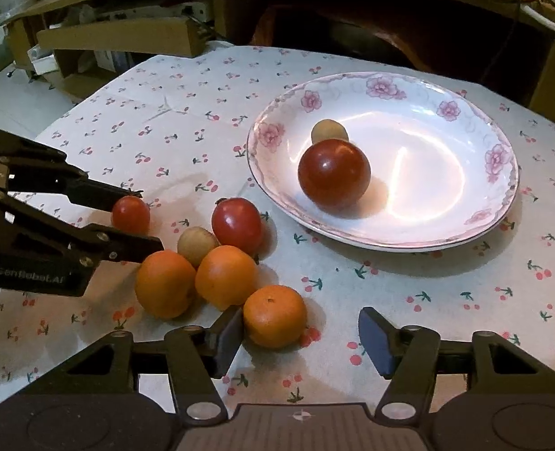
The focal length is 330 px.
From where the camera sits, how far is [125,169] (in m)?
0.265

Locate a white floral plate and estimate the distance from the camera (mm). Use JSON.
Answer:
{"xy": [475, 226], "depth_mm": 156}

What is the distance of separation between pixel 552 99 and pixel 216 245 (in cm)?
35.8

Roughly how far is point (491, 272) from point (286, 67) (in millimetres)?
297

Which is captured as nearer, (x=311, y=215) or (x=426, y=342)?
(x=426, y=342)

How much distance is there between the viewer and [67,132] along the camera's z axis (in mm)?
319

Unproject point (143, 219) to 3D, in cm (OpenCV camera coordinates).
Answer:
(-8.9, -0.4, 20.7)

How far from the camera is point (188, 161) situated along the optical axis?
261 millimetres

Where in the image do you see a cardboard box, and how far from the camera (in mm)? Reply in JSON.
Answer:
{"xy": [121, 38], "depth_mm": 456}

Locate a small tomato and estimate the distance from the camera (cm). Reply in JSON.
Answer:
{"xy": [130, 214], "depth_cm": 20.1}

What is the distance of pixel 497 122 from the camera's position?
251 millimetres

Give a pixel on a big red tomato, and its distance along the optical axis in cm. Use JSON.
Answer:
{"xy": [334, 173], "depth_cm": 17.9}

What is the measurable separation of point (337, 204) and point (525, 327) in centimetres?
13.3

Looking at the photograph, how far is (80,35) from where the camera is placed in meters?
0.525

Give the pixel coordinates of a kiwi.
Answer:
(329, 130)

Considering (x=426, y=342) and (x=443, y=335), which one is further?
(x=443, y=335)

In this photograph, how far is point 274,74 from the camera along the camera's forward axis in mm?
338

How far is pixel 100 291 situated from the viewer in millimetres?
192

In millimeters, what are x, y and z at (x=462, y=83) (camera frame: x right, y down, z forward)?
(190, -150, 285)

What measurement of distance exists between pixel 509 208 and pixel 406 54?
0.261 m

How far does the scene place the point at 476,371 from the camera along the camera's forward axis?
0.196ft

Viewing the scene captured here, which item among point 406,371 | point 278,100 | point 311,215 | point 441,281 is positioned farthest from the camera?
point 278,100
